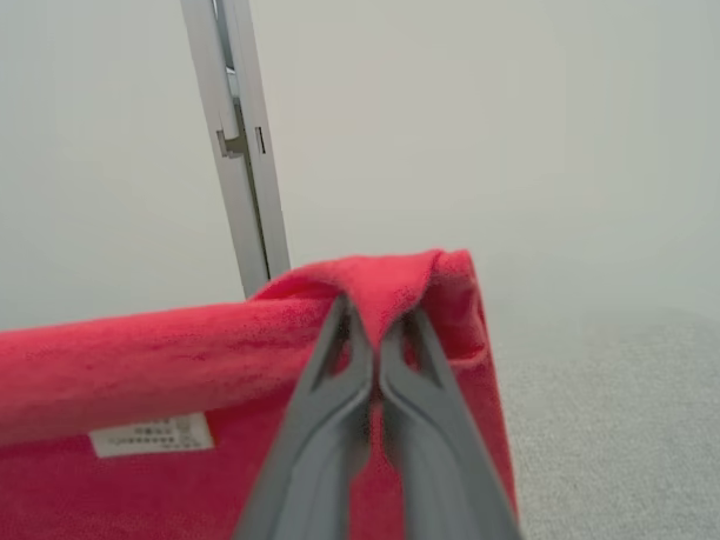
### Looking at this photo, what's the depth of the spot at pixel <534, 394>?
407 millimeters

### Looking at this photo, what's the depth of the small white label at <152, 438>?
135 millimeters

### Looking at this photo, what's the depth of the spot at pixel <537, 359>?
447 millimeters

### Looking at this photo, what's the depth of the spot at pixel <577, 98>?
719 millimeters

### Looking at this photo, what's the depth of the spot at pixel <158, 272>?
818 millimeters

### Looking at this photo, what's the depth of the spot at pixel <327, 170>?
761 millimeters

